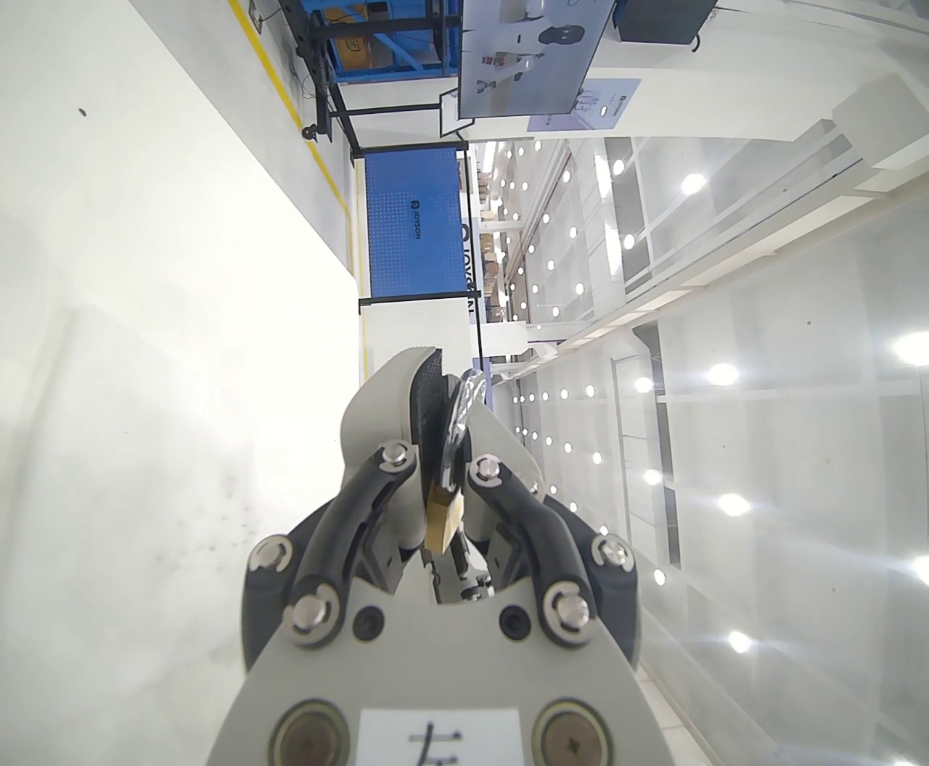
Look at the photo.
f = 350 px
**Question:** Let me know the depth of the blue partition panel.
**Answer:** approx. 125.0 inches

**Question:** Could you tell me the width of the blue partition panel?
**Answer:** approx. 34.0 inches

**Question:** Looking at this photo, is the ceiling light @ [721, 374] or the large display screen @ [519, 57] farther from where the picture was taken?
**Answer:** the ceiling light

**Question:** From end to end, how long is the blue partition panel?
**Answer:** approx. 53.7 inches

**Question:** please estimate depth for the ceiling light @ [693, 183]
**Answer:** approx. 138.3 inches

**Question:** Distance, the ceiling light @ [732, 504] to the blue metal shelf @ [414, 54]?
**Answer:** approx. 195.7 inches

